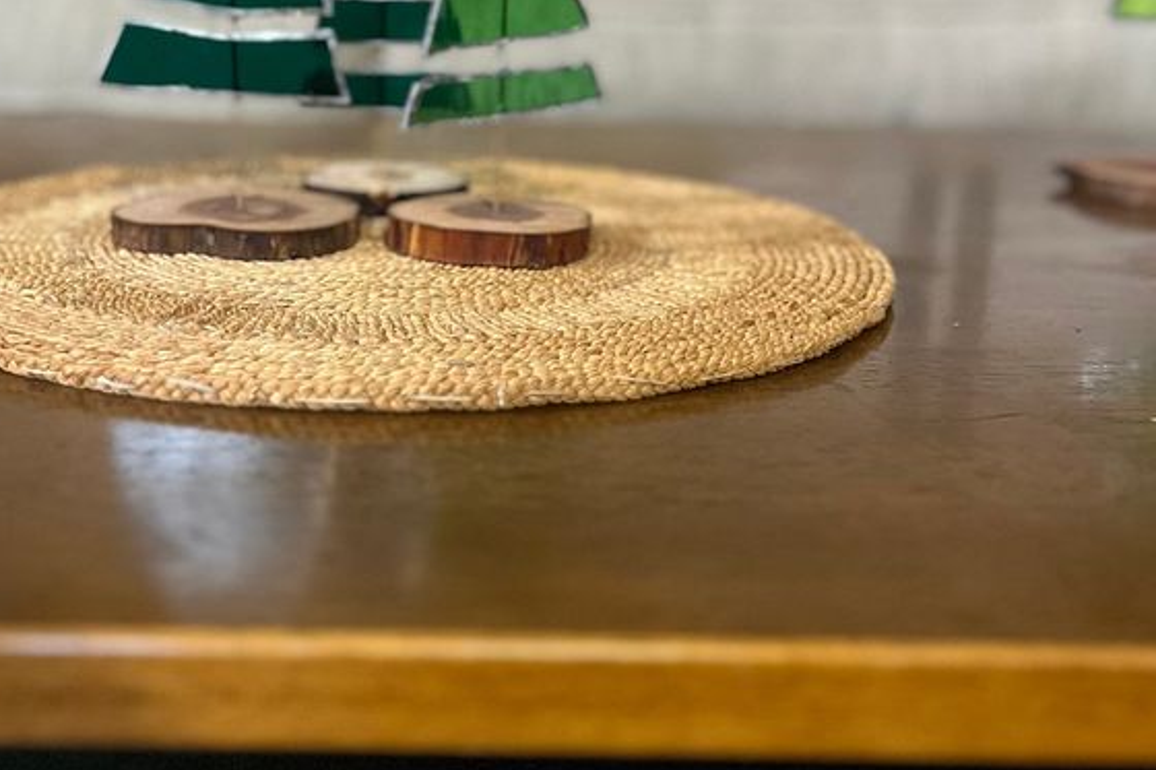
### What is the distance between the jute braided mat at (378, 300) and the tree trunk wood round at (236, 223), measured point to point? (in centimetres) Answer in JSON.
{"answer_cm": 10.0}

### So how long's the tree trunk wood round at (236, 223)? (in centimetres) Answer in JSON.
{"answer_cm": 9.9}

